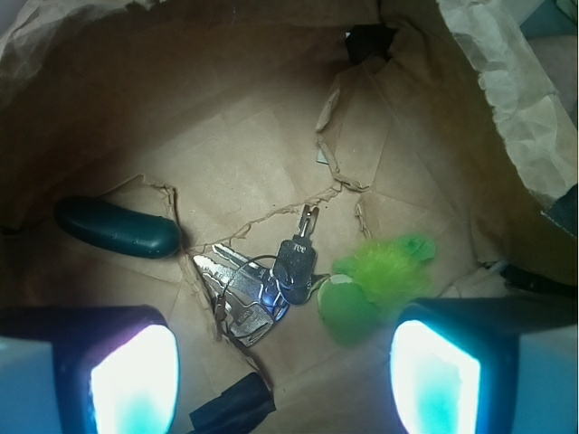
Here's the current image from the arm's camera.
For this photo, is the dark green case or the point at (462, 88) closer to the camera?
The point at (462, 88).
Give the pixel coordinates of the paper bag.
(271, 136)
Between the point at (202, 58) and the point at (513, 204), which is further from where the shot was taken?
The point at (202, 58).
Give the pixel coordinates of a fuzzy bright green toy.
(376, 285)
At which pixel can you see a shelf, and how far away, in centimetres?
No shelf in view, so I can't say.
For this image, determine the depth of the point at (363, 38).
16.8 cm.
